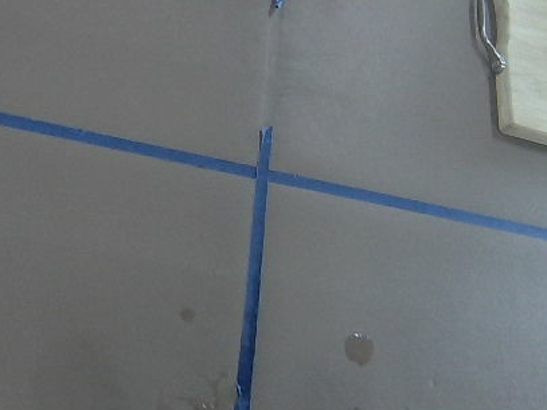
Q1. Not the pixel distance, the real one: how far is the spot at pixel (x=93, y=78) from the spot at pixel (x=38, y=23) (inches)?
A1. 2.2 inches.

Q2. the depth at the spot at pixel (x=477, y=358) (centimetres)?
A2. 48.0 centimetres.

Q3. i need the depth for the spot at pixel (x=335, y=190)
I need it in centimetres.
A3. 48.4 centimetres.

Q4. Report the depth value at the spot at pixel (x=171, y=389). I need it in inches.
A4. 15.4 inches.

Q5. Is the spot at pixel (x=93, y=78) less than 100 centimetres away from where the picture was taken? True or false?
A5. True.

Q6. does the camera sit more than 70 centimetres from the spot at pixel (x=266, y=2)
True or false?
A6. False.

